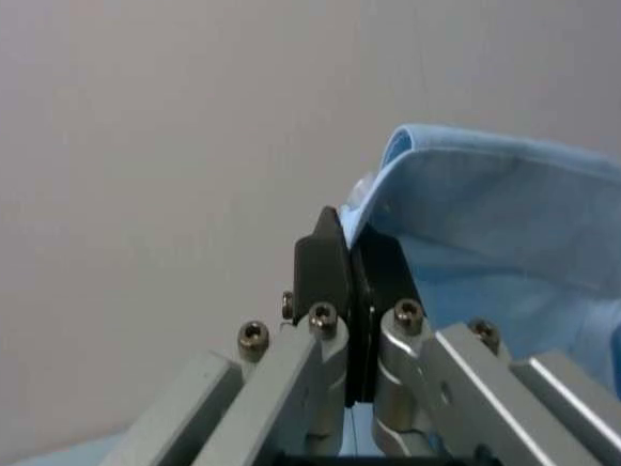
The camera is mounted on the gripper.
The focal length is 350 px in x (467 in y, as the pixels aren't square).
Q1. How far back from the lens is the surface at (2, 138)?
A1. approximately 666 mm

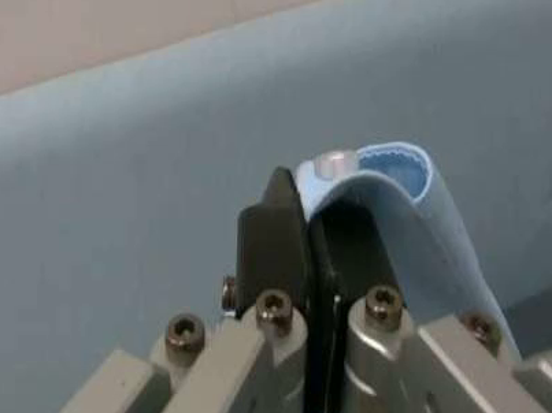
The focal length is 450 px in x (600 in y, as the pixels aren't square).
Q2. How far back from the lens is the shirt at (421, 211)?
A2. approximately 124 mm

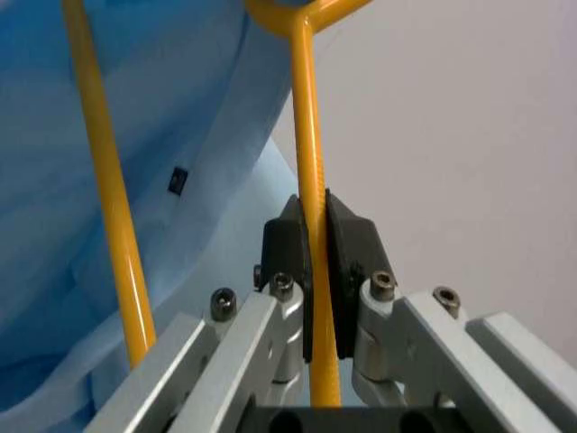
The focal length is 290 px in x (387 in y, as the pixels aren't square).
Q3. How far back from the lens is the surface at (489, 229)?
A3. approximately 513 mm

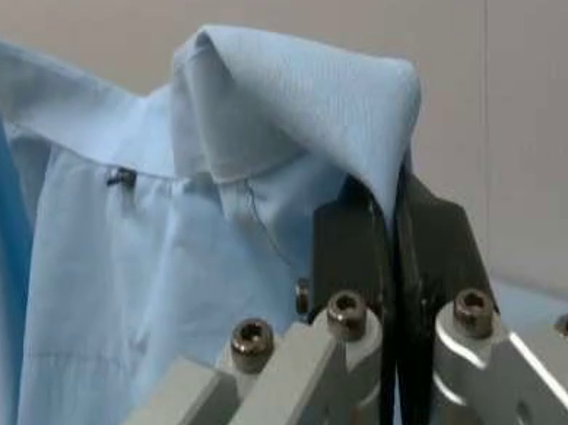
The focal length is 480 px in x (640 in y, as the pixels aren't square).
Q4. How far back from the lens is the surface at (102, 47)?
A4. approximately 1172 mm

